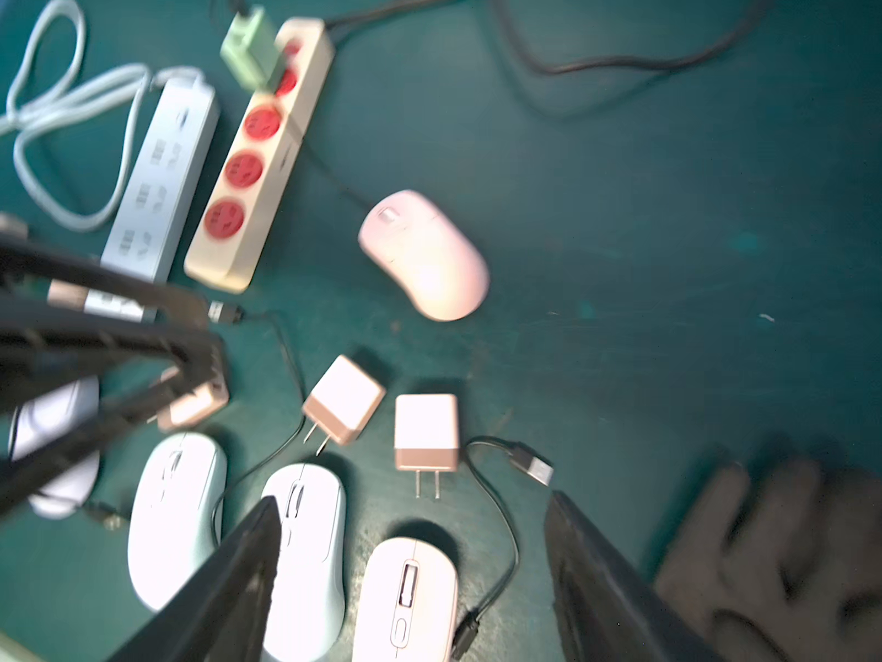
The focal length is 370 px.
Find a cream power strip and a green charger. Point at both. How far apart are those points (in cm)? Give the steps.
Cream power strip: at (259, 155), depth ≈ 32.5 cm
Green charger: at (249, 49), depth ≈ 30.3 cm
Offset in the image plane ≈ 7.2 cm
Depth offset = 32.5 − 30.3 = 2.2 cm
Straight-line distance = √(offset in the image plane² + depth offset²) = √(7.2² + 2.2²) = 7.5 cm
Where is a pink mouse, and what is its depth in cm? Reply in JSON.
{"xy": [424, 256], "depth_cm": 27.7}
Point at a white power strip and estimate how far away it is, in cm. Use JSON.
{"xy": [161, 177], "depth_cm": 33.7}
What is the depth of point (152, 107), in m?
0.411
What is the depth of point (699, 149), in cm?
29.3
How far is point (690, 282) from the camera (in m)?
0.267
